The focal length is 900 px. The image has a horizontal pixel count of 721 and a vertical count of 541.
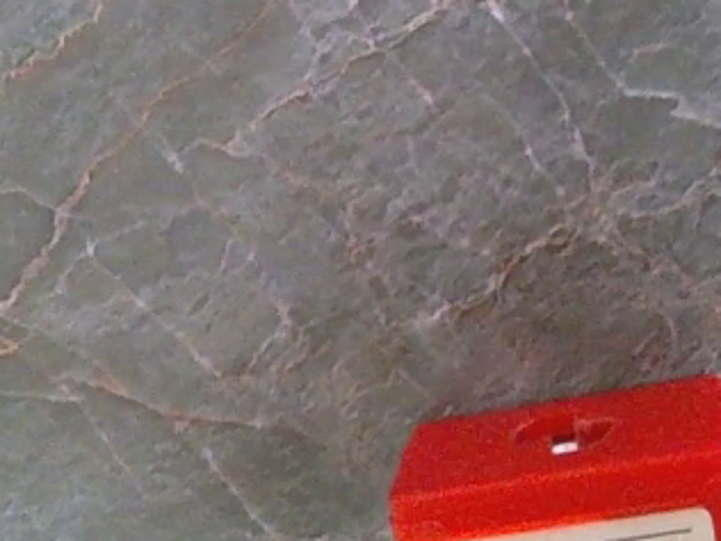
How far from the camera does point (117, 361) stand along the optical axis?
120mm

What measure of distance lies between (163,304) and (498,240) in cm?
4.3

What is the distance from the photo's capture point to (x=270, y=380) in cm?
11.6

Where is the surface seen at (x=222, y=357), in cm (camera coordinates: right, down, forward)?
(-1.7, 1.1, 11.7)

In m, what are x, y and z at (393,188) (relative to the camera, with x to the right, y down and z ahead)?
(0.004, -0.010, 0.106)

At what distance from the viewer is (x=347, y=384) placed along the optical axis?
11.4cm

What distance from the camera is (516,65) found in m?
0.099

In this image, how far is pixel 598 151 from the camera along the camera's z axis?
100mm

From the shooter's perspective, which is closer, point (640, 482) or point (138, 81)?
point (640, 482)

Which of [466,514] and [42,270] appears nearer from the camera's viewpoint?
[466,514]

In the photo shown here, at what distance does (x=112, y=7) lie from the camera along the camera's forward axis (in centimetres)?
10.9

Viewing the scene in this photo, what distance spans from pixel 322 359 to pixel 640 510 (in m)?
0.044

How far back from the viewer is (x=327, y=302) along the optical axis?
0.366 ft

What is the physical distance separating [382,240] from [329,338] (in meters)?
0.014

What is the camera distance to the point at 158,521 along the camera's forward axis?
12.5 centimetres

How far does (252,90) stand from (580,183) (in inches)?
1.56

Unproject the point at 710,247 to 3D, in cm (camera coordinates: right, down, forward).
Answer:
(4.0, -0.3, 9.9)

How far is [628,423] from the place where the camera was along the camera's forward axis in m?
0.097

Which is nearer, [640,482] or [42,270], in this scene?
[640,482]
